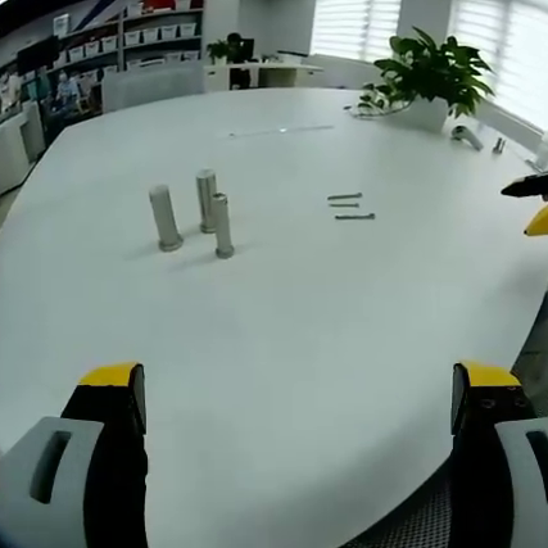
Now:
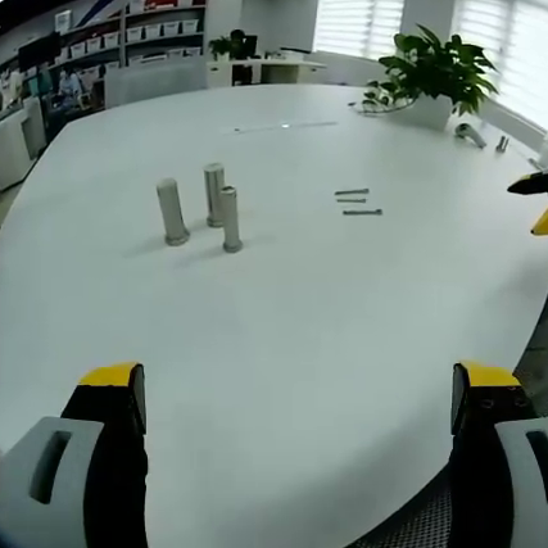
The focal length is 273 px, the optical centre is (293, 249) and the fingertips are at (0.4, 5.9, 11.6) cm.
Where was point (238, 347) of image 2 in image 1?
[230, 351]
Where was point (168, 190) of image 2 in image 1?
[161, 197]
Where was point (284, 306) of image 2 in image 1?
[276, 310]
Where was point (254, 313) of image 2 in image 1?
[246, 318]
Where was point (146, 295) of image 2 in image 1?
[141, 300]
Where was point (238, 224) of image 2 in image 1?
[230, 230]
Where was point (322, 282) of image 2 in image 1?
[314, 287]
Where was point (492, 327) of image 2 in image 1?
[486, 330]
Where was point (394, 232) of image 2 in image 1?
[389, 236]
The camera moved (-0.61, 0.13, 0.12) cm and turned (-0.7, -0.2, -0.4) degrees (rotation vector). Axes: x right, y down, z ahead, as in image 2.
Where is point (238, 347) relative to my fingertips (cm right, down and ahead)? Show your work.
Match in image 1: (230, 351)
Lens distortion: small
Without the rotation = (230, 351) rotated by (0.7, 0.2, 0.4) degrees = (231, 347)
Disparity in x = 231 - 238 = -7 px, too small to triangulate
Depth ≈ 18.4 cm
Right of the camera ≈ -4.0 cm
Down from the camera ≈ 7.0 cm
From the fingertips = (right, down, depth) - fingertips = (-4.0, 7.0, 18.4) - (0.4, 5.9, 11.6) = (-4.4, 1.1, 6.8) cm
Between the fingers? no
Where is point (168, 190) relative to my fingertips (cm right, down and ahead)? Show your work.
Match in image 1: (161, 197)
Lens distortion: too large to triangulate
Depth ≈ 21.9 cm
Right of the camera ≈ -11.0 cm
Down from the camera ≈ -5.2 cm
From the fingertips = (right, down, depth) - fingertips = (-11.0, -5.2, 21.9) - (0.4, 5.9, 11.6) = (-11.4, -11.1, 10.3) cm
Between the fingers? no
